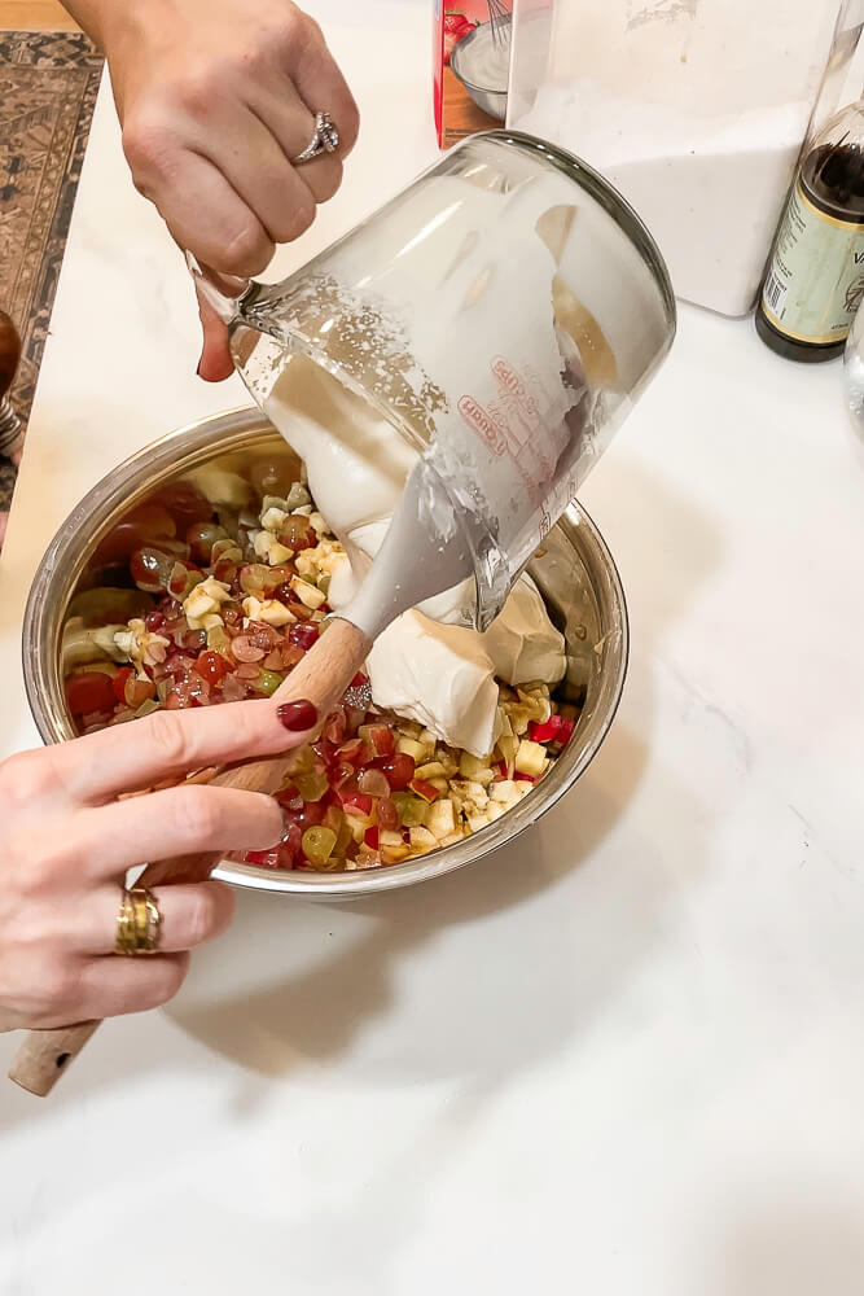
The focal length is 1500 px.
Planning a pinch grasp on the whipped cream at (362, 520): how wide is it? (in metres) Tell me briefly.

0.087 metres wide.

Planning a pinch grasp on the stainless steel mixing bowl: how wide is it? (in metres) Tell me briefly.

Maybe 0.268 metres.

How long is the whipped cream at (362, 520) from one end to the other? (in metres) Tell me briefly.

close to 0.190 metres

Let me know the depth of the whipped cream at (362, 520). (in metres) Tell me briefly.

It's 0.616 metres away.

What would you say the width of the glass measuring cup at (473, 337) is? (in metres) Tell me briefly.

0.137 metres

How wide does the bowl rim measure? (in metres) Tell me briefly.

That'd be about 0.239 metres.

